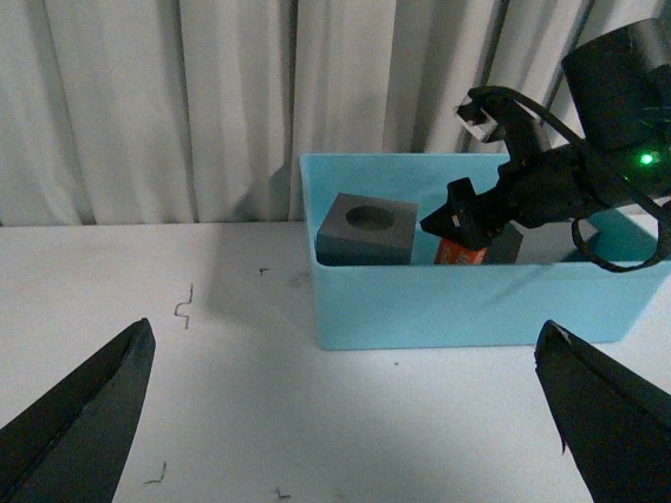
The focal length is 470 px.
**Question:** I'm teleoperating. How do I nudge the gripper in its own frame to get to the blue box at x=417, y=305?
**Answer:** right 9.8 centimeters / down 19.1 centimeters / forward 23.8 centimeters

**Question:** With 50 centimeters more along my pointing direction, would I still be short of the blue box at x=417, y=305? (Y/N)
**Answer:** N

